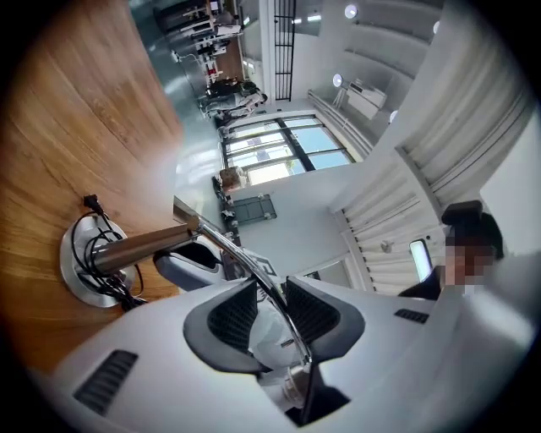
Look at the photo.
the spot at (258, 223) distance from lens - 278.9 centimeters
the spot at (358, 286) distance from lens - 228.9 centimeters
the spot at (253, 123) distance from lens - 460.9 centimeters
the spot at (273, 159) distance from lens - 390.1 centimeters
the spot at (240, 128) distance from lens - 455.5 centimeters
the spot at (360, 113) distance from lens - 347.3 centimeters
